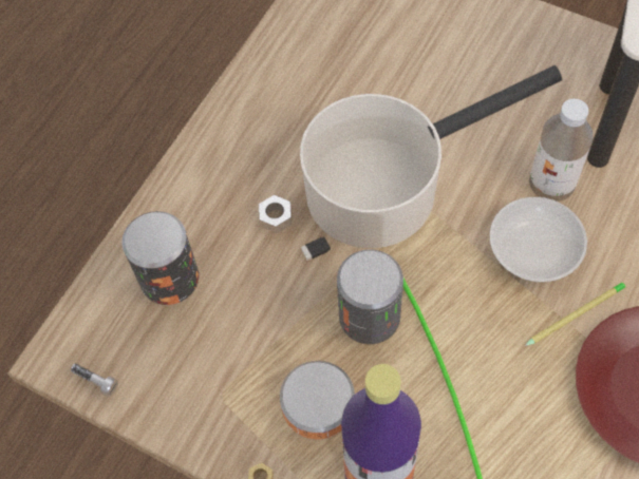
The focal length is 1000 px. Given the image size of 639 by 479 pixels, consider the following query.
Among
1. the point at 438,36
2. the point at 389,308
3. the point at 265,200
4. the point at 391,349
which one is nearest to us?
the point at 389,308

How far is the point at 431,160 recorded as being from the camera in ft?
4.135

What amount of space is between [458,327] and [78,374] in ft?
1.484

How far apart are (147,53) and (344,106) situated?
1450 millimetres

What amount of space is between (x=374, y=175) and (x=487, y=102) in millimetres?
176

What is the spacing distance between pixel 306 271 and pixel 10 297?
48.82 inches

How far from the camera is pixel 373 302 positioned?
1.093m

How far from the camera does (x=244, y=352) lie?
1189mm

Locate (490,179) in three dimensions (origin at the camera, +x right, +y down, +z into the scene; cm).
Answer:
(22.1, -7.7, 128.9)

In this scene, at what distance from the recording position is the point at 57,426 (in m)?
2.116

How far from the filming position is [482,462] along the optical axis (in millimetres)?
1115

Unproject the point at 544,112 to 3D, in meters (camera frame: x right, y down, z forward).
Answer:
(0.300, -0.170, 1.335)

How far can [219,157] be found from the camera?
1322mm

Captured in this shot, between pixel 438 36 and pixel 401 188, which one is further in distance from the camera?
pixel 438 36

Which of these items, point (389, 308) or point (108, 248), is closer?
point (389, 308)

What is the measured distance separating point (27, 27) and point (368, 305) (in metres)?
1.864

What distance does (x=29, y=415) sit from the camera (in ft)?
6.990

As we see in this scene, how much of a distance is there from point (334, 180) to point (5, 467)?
1.172 m

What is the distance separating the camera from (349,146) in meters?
1.317

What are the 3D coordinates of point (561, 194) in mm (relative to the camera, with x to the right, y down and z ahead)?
(303, -56, 1254)

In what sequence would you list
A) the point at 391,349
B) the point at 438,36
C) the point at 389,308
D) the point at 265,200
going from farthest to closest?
the point at 438,36, the point at 265,200, the point at 391,349, the point at 389,308

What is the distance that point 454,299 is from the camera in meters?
1.211

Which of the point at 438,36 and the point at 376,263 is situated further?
the point at 438,36
